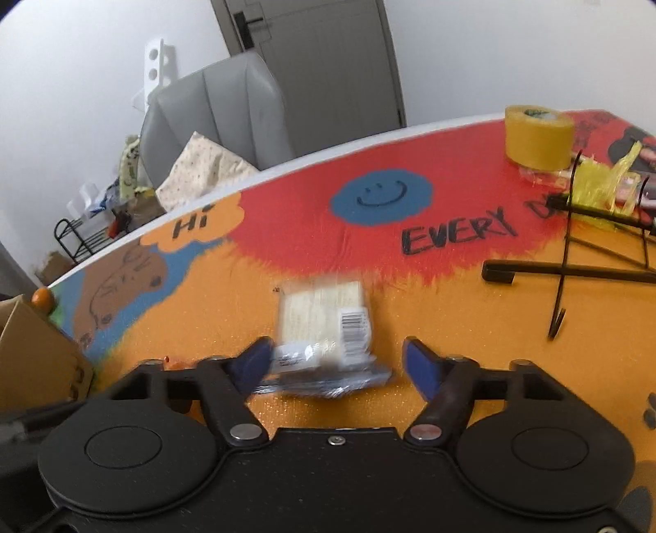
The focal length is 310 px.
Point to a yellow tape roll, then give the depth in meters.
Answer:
(538, 137), 0.228 meters

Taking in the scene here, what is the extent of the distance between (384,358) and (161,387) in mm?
122

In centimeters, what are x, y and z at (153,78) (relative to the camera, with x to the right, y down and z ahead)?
(-98.0, -102.9, 117.1)

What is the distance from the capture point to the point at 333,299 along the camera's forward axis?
17.2cm

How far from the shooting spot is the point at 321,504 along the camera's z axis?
3.9 cm

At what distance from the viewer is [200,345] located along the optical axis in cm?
20.2

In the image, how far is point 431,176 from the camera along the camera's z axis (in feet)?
0.92

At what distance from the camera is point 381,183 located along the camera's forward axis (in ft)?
0.95

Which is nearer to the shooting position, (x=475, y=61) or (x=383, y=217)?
(x=383, y=217)

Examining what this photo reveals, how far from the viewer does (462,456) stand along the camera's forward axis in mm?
47

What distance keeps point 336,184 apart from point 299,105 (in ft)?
5.05

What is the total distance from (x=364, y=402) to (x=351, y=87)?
179.9cm

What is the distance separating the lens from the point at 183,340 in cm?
20.8

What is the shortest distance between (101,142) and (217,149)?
4.348 ft

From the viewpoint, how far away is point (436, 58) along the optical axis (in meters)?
1.02

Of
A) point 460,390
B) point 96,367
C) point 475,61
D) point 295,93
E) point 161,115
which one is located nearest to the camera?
point 460,390

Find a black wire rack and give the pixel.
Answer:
(574,271)

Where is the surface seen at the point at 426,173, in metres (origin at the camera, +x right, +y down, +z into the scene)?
(0.089, -0.097, 0.285)

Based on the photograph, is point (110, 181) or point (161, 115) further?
point (110, 181)
